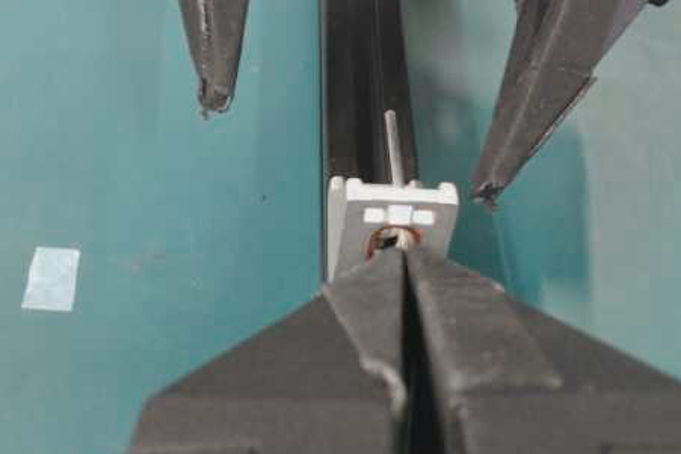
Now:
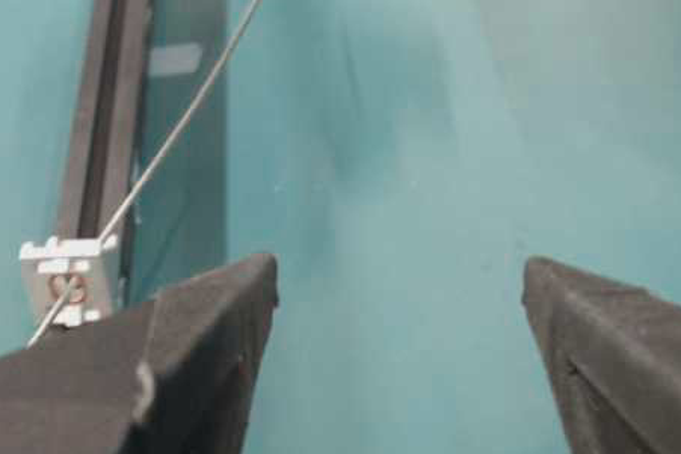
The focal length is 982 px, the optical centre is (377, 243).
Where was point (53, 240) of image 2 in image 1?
[340, 180]
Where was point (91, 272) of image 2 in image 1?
[435, 228]
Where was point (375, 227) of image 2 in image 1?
[671, 196]
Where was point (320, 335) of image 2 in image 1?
[631, 331]
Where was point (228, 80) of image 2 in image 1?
[459, 3]
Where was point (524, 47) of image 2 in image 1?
out of view
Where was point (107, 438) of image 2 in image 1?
on the gripper
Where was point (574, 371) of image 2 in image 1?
on the gripper
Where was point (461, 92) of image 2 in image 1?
out of view
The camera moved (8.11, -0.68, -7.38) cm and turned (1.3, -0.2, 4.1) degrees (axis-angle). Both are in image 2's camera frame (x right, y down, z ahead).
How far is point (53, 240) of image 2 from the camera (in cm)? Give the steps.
Match in image 1: (340, 180)
Lens distortion: small
Without the rotation = (340, 180) rotated by (-1.3, 0.2, -4.1) degrees = (340, 205)
Parallax in x = 340 - 53 = 287 px
Pixels from centre = 340 - 377 = -37 px
Depth = (focal length * move right - pixels from centre * move ahead) / parallax = (982 * 8.11 - (-37) * (-7.38)) / 287 = (7964.02 - 273.06) / 287 = 7690.96 / 287 = 26.8 cm
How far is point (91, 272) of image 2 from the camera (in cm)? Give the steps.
Match in image 1: (435, 228)
Lens distortion: small
Without the rotation = (435, 228) rotated by (-1.3, 0.2, -4.1) degrees = (438, 246)
Parallax in x = 438 - 91 = 347 px
Pixels from centre = 438 - 377 = 61 px
Depth = (focal length * move right - pixels from centre * move ahead) / parallax = (982 * 8.11 - 61 * (-7.38)) / 347 = (7964.02 - (-450.18)) / 347 = 8414.2 / 347 = 24.2 cm
